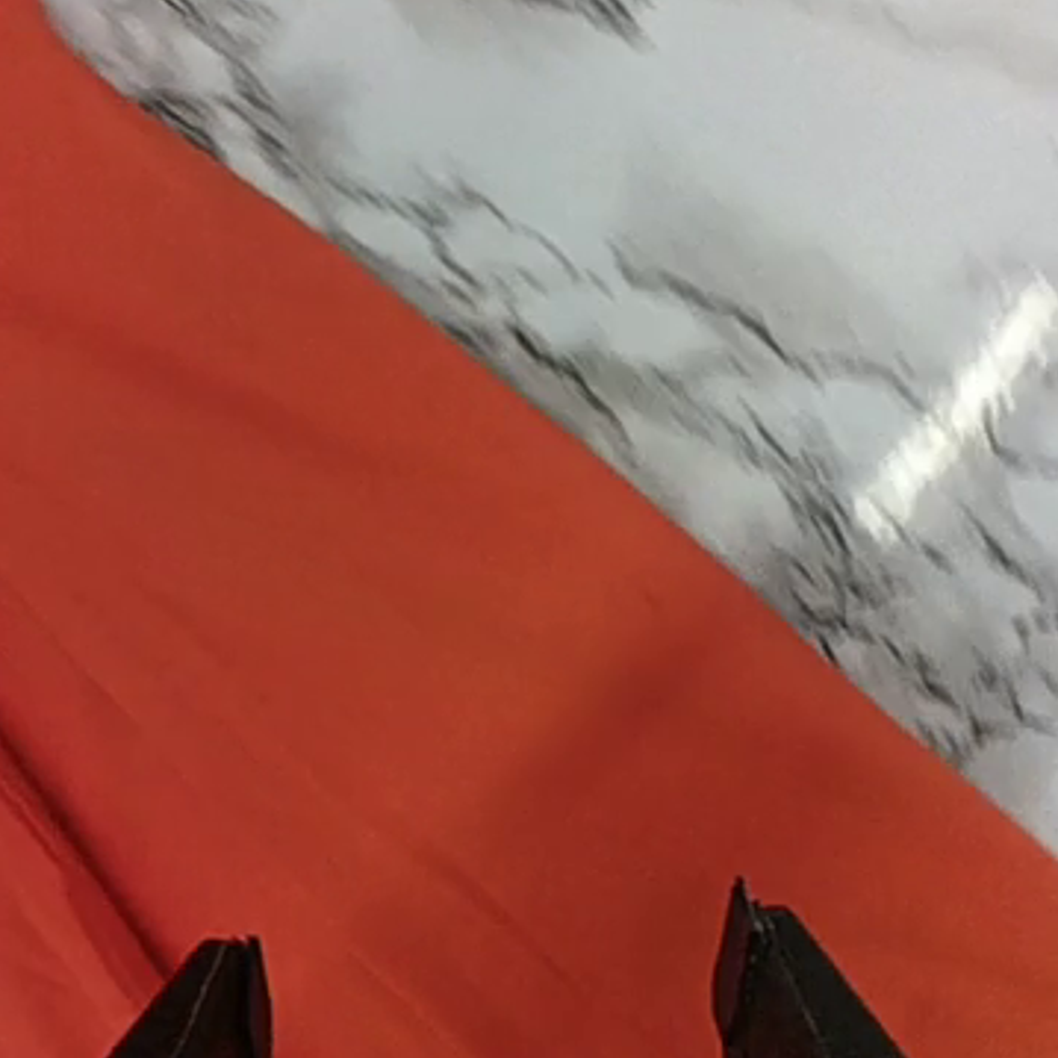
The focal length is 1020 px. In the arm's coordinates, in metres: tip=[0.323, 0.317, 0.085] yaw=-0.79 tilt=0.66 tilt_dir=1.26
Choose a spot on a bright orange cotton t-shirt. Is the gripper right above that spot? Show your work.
Bright orange cotton t-shirt: at (157, 605)
Spot straight below the gripper: (611, 833)
Gap right in the image ≈ -0.089 m
Gap up in the image ≈ 0.039 m
Image right, in the arm's axes = (cos(yaw), sin(yaw)) = (cos(-0.79), sin(-0.79)) = (0.704, -0.710)
Image up, in the arm's axes = (-sin(yaw), cos(yaw)) = (0.710, 0.704)
Move = gap right × image right + gap up × image up = -0.089 × (0.704, -0.710) + 0.039 × (0.710, 0.704) = (-0.035, 0.091) m
Goal = tip + move = (0.323, 0.317) + (-0.035, 0.091) = (0.288, 0.408) m
Distance to move = √((-0.035)² + 0.091²) = 0.097 m
Lined up (within 0.02 m)? 0.097 ≥ 0.02, so no
